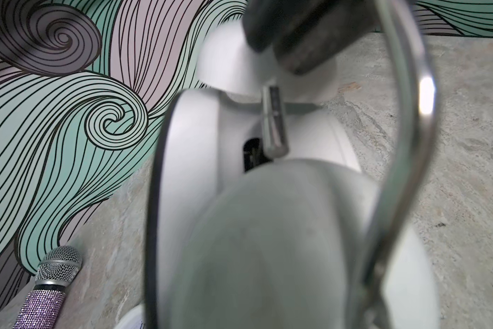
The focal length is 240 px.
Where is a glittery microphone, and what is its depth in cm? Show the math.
Pixel: (59, 268)
Edge pixels: (30, 293), (60, 306)
Span in pixels = √((60 - 30)² + (306 - 293)²) = 33 px
Actual span ≈ 4.3 cm
Distance from the camera = focal length · actual span / span in pixels = 240 · 4.3 / 33 = 31.3 cm
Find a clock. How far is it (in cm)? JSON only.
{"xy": [132, 328], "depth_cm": 25.5}
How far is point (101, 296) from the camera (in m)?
0.333
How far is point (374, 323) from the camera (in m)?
0.056
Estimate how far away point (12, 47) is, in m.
0.337
